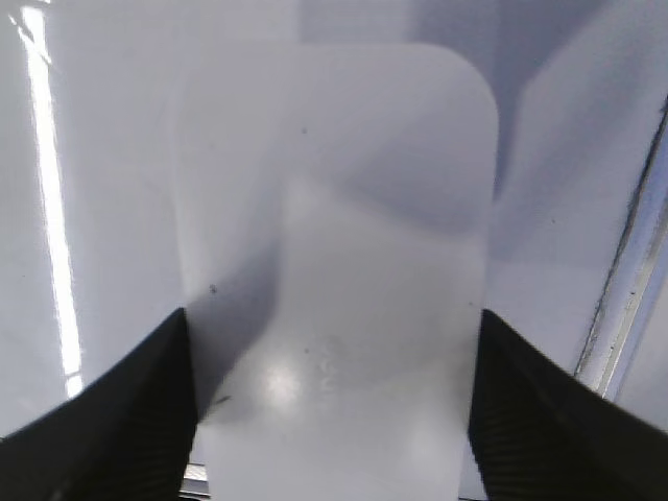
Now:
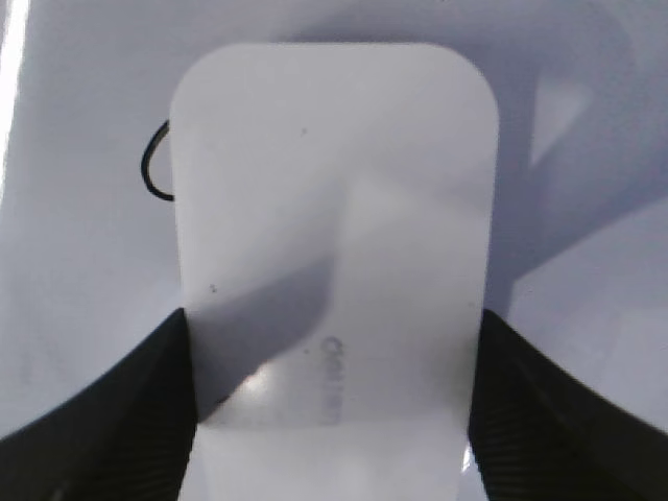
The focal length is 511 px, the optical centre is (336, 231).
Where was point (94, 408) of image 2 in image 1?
on the gripper
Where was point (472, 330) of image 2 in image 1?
on the gripper
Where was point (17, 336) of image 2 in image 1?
out of view
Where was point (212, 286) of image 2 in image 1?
moved
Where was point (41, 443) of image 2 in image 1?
on the gripper
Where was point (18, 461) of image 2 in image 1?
on the gripper
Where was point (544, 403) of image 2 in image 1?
on the gripper
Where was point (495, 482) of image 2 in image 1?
on the gripper
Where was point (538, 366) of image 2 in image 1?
on the gripper
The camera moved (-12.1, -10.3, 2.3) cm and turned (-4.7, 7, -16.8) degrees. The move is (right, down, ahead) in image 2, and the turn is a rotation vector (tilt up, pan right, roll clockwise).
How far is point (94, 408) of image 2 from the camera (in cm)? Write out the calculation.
In image 1: it moves with the camera, so can't triangulate
Estimated depth ≈ 7.9 cm
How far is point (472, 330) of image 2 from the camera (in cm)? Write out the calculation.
In image 1: it moves with the camera, so can't triangulate
Estimated depth ≈ 10.5 cm
